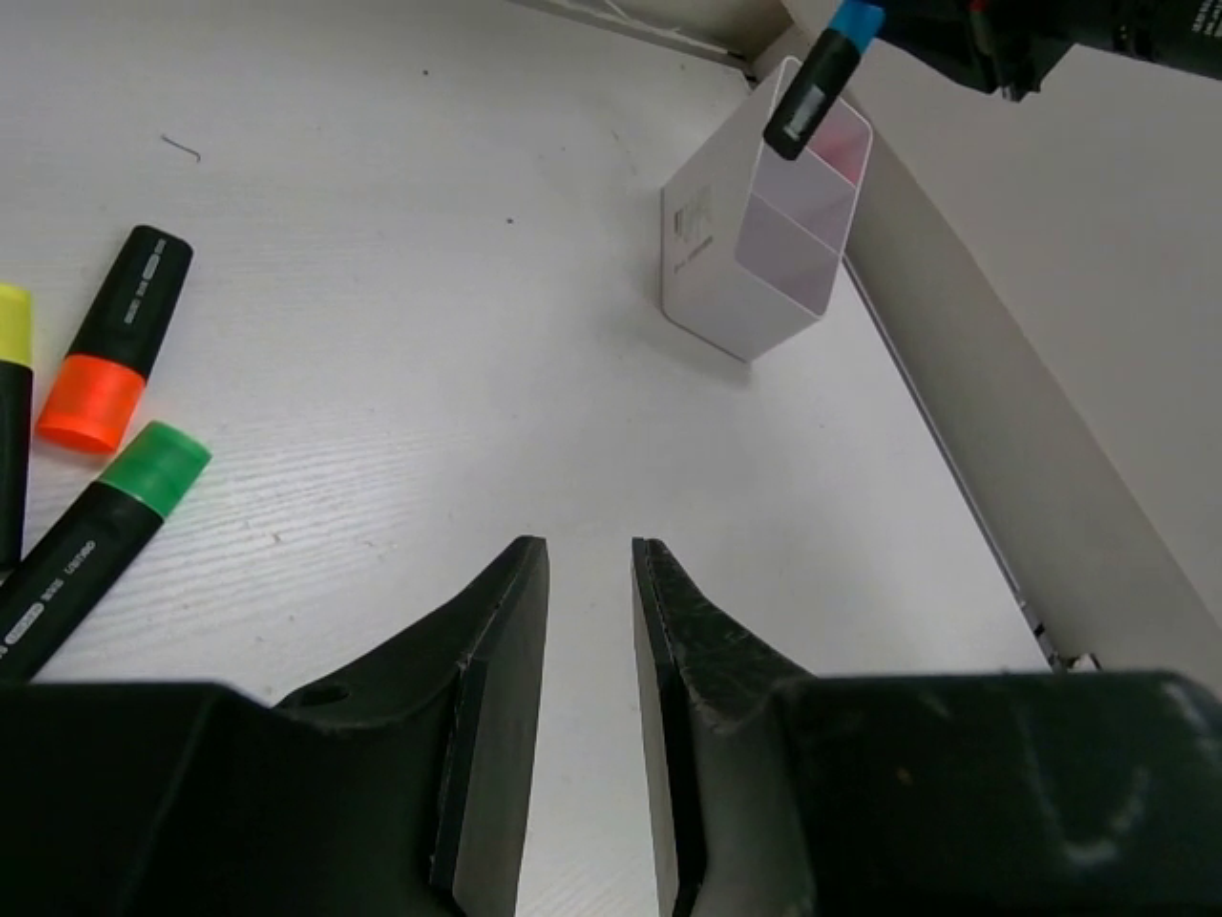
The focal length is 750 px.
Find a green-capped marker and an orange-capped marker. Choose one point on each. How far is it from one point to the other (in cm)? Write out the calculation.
Green-capped marker: pixel (121, 511), depth ~ 26.3 cm
Orange-capped marker: pixel (111, 354), depth ~ 28.1 cm
Difference in the image plane ~ 6.1 cm
Depth difference = 28.1 - 26.3 = 1.8 cm
Straight-line distance = sqrt(difference in the image plane**2 + depth difference**2) = sqrt(6.1**2 + 1.8**2) = 6.4 cm
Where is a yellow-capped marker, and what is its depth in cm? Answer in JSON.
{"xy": [14, 300], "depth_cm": 26.9}
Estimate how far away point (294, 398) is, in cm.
33.7
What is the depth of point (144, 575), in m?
0.273
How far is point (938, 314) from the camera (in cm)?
76.4
